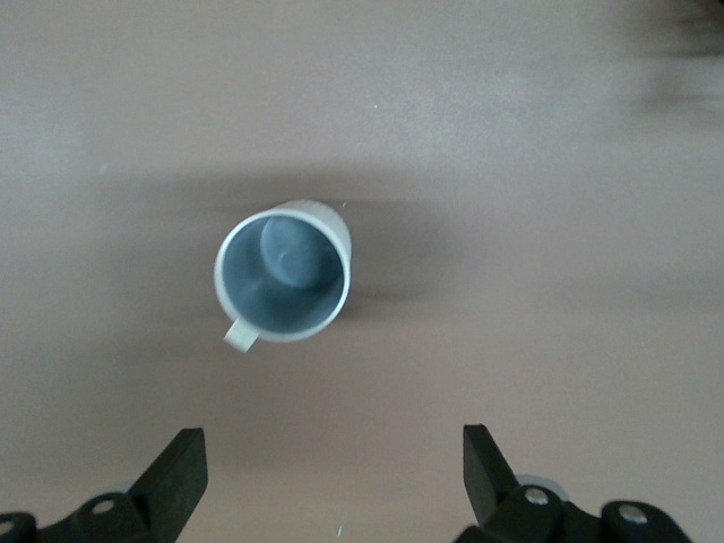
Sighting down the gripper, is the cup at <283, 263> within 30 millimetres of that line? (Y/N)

N

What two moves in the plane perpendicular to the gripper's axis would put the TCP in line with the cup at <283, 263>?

56 millimetres left, then 44 millimetres up

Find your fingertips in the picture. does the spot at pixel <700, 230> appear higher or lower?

higher

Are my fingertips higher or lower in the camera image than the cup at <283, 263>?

lower

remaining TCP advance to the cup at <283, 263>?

212 millimetres

